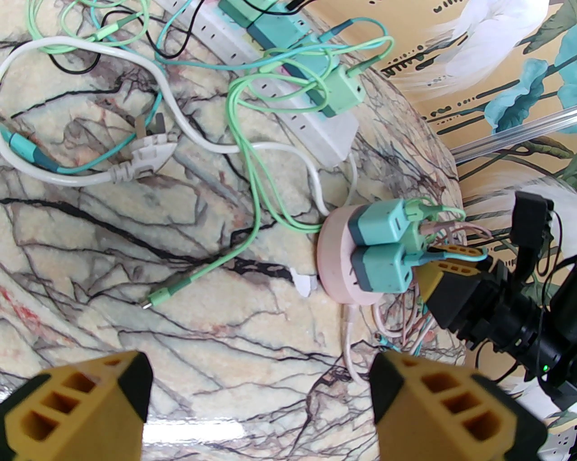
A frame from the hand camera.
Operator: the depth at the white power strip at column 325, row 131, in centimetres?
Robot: About 28.1 cm
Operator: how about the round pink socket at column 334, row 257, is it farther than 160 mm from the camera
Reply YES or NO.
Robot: YES
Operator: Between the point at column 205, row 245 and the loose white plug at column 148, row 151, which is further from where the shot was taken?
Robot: The point at column 205, row 245
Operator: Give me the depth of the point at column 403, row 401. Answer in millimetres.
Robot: About 65 mm
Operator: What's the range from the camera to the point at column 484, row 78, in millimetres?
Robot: About 472 mm
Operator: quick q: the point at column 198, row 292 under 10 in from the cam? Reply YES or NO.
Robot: YES
